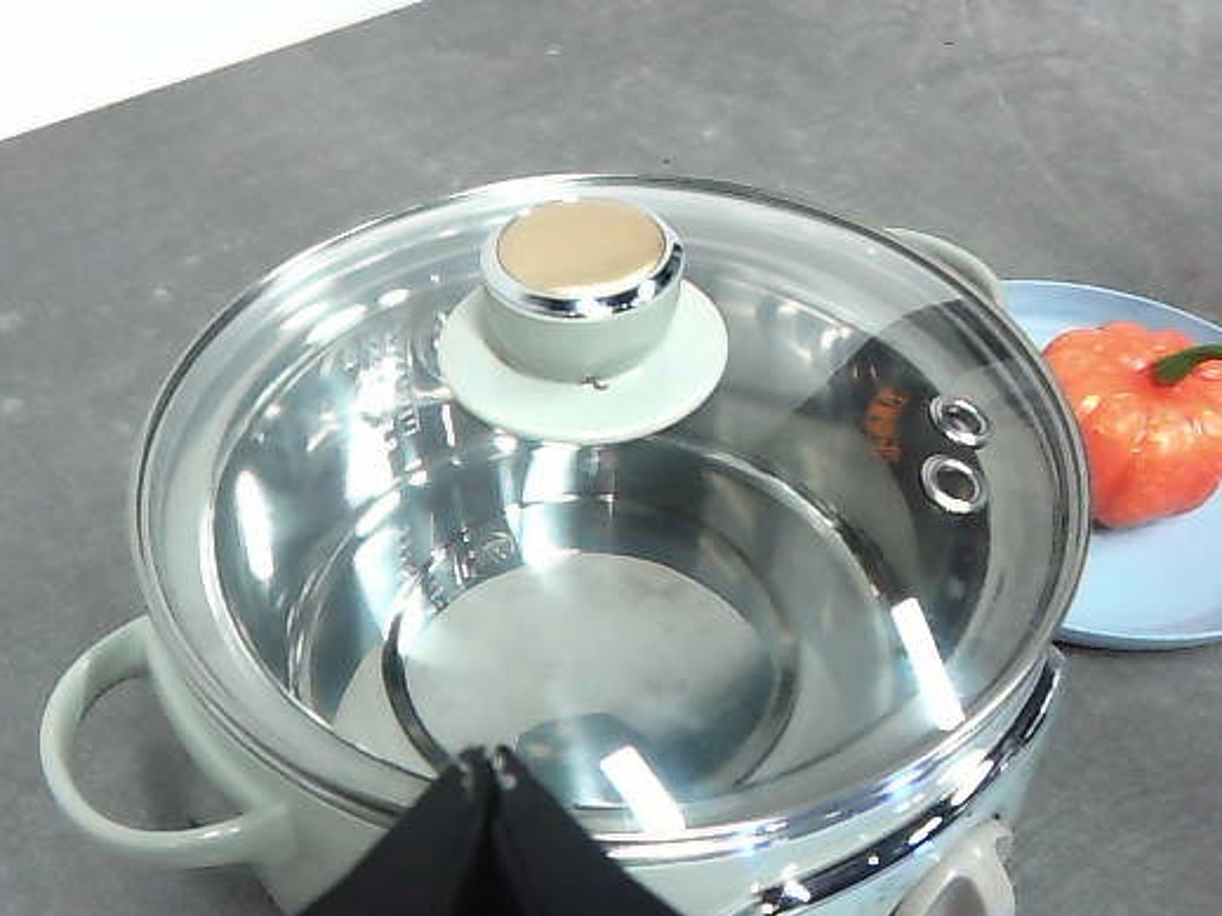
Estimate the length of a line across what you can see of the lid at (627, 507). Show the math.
True size: about 23.5 cm
Opposite edges: (136, 475), (1083, 538)
Size in pixels = sqrt((1083 - 136)^2 + (538 - 475)^2) = 949 px
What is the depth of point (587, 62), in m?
0.720
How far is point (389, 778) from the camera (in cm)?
22.2
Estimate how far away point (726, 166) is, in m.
0.622
